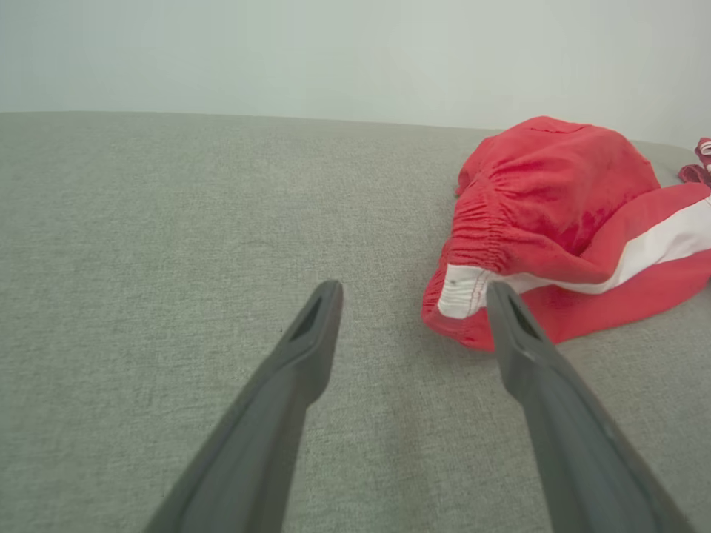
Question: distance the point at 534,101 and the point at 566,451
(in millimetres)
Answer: 726

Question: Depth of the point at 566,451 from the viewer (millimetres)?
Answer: 57

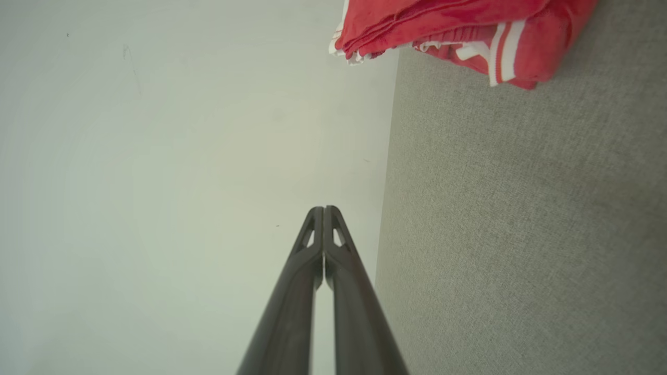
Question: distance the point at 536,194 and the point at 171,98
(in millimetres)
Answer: 660

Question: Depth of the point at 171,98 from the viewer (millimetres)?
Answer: 547

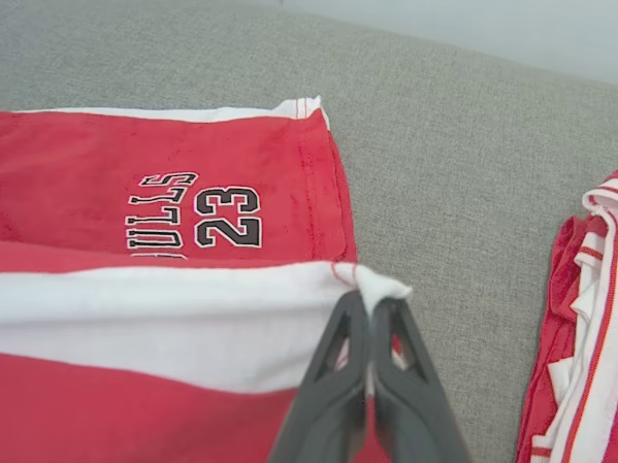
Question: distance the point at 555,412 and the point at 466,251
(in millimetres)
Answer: 94

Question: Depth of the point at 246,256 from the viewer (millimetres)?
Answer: 246

